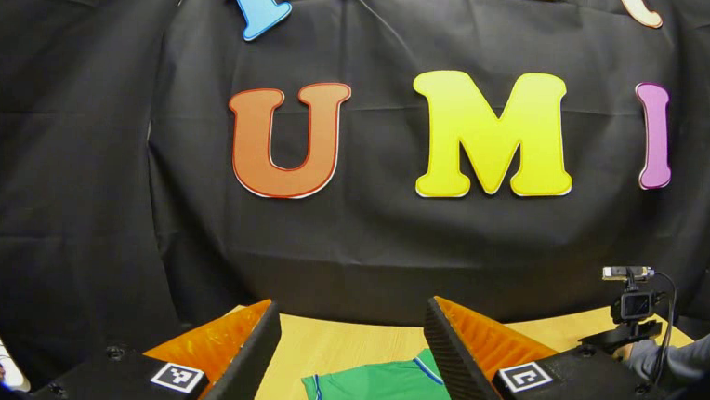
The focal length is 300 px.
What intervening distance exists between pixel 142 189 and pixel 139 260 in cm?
21.5

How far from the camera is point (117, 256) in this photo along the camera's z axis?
0.560 metres

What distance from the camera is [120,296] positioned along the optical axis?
548 mm

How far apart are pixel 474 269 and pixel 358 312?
0.290m

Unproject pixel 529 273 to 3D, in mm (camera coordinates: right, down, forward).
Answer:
(387, 194, 566)

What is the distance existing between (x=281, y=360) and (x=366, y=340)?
0.628ft

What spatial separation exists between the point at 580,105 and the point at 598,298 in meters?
0.555

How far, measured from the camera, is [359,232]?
636 millimetres

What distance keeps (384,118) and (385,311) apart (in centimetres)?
49.4

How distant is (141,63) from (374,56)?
0.649 m

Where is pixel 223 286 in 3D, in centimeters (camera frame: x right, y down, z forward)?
(-35.8, 27.4, 72.9)

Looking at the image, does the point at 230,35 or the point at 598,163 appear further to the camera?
the point at 230,35

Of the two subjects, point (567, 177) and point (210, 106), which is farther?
point (210, 106)

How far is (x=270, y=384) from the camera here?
1.334 ft

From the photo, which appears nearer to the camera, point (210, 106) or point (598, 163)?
point (598, 163)

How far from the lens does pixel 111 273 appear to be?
0.538 meters

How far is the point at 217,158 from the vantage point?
67.6 centimetres

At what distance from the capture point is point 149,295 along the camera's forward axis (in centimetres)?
63.0

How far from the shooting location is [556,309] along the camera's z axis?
1.861 feet

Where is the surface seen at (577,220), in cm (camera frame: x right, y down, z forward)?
(50.2, 6.3, 53.7)

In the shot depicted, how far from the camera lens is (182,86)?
25.45 inches
